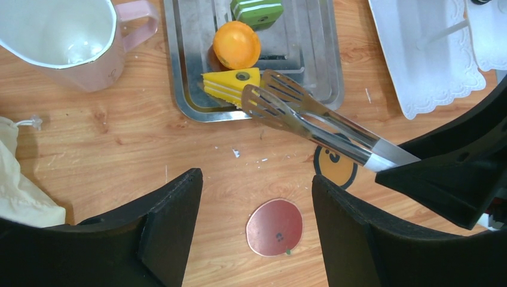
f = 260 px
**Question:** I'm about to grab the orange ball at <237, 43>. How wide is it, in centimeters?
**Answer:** 6.2 cm

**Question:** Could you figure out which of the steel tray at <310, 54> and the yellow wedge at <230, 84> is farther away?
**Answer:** the steel tray

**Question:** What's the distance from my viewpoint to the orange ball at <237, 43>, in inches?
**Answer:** 12.8 in

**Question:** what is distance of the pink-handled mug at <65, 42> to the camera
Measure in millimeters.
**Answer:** 274 mm

